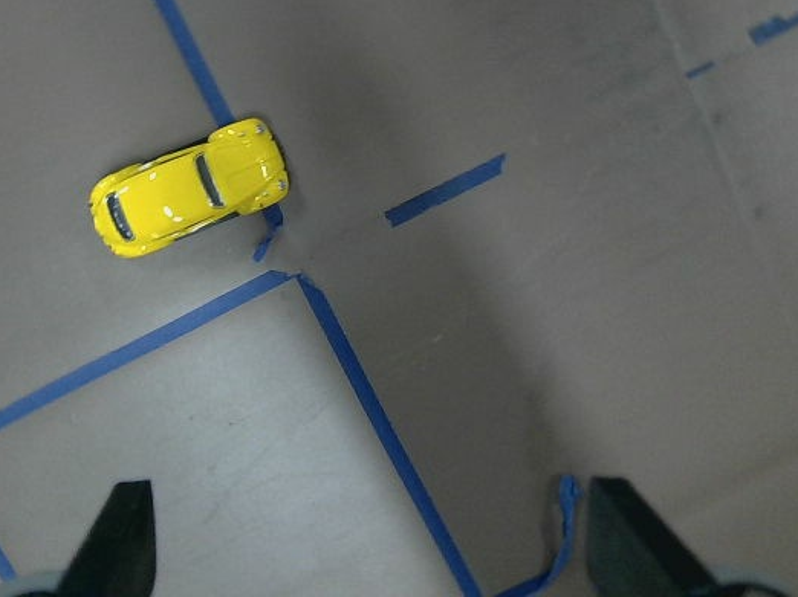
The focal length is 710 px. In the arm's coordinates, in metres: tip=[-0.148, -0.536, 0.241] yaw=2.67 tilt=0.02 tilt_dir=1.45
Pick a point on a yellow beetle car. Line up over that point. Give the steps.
Yellow beetle car: pixel (159, 200)
Going straight down, the gripper lands at: (338, 282)
Offset right in the image ≈ -0.093 m
Offset up in the image ≈ 0.049 m
Image right, in the arm's axes = (cos(yaw), sin(yaw)) = (cos(2.67), sin(2.67)) = (-0.891, 0.454)
Image up, in the arm's axes = (-sin(yaw), cos(yaw)) = (-0.454, -0.891)
Move = offset right × image right + offset up × image up = -0.093 × (-0.891, 0.454) + 0.049 × (-0.454, -0.891) = (0.061, -0.086) m
Target = tip + move = (-0.148, -0.536) + (0.061, -0.086) = (-0.087, -0.622) m
Distance to move = √(0.061² + (-0.086)²) = 0.105 m
Already lined up (within 0.02 m)? 0.105 ≥ 0.02, so no
